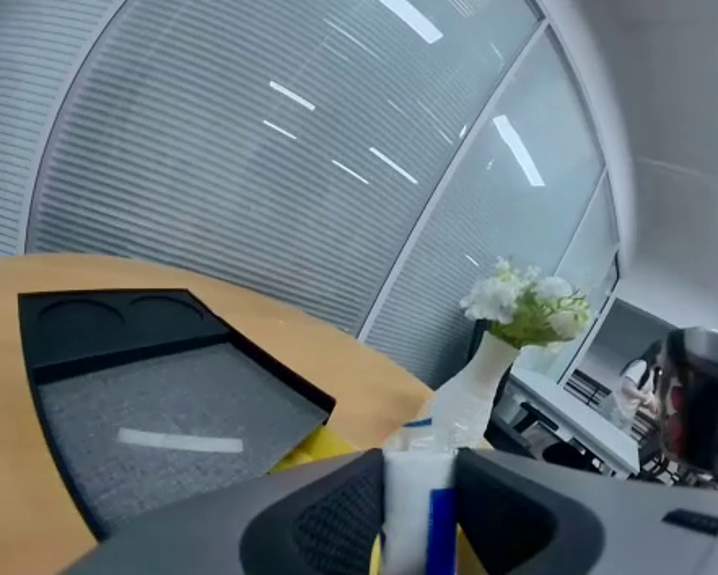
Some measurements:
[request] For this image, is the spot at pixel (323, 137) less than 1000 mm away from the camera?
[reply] yes
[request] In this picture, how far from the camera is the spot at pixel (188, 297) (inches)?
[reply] 11.5 in
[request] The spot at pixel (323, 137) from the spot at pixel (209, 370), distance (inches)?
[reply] 25.3 in
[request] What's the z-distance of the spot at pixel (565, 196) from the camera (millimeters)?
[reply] 1088 mm
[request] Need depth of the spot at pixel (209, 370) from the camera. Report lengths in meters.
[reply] 0.215 m
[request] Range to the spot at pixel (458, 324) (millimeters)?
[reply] 1072 mm
